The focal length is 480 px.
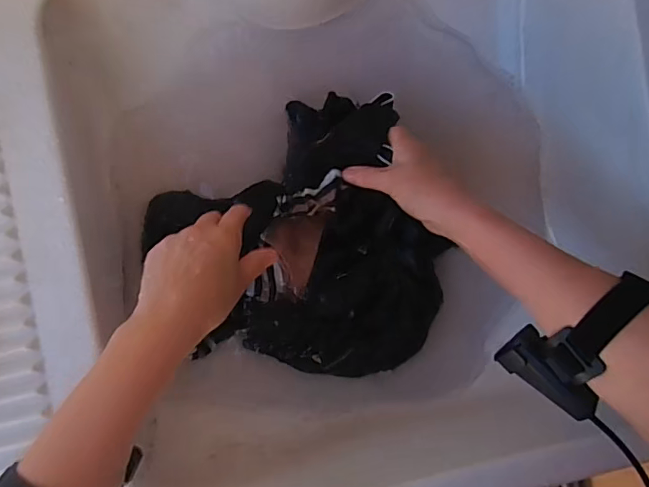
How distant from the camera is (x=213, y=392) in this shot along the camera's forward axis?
511mm

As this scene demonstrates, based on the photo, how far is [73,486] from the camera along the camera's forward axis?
26.5 cm

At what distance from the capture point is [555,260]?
14.41 inches

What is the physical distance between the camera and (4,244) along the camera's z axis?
1.278 feet

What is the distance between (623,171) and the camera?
1.532 ft

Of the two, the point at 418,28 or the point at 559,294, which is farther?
the point at 418,28

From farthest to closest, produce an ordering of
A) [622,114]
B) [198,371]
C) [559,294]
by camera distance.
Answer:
[198,371]
[622,114]
[559,294]

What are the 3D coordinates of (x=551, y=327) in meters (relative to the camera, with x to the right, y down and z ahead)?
(0.164, 0.061, 0.363)

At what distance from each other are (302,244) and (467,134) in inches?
9.76

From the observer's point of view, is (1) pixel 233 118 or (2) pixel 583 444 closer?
(2) pixel 583 444

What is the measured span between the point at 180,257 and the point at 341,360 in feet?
0.805

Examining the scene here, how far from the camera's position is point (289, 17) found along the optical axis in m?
0.511

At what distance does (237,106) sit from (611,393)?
43.1 centimetres

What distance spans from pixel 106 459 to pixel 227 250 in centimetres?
15.1

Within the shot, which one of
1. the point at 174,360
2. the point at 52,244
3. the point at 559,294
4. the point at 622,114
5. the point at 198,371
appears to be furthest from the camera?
the point at 198,371

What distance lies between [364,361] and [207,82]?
1.143ft

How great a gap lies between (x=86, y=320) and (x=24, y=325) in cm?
4.9

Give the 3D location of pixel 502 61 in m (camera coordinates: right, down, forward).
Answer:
(0.198, -0.204, 0.550)

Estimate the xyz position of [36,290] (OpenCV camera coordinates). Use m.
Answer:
(-0.245, 0.040, 0.396)

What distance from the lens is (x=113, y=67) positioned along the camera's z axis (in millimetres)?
480

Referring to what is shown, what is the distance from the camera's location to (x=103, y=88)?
479 millimetres

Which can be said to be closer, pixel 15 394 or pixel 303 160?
pixel 15 394

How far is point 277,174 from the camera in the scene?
54.0 centimetres
